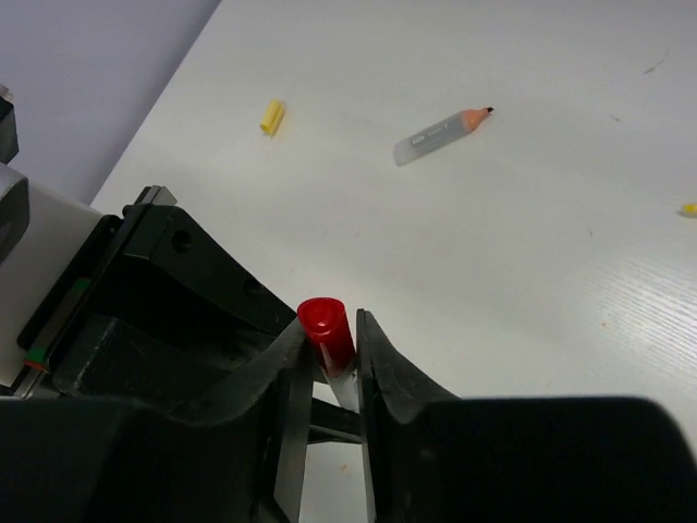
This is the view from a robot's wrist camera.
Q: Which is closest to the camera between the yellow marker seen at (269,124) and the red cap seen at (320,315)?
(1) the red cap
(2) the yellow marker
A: 1
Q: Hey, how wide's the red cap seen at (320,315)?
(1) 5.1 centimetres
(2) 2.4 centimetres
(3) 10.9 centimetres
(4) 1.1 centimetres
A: 4
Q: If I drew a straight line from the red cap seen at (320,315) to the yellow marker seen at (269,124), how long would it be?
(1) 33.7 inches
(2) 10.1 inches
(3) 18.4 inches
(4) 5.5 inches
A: 3
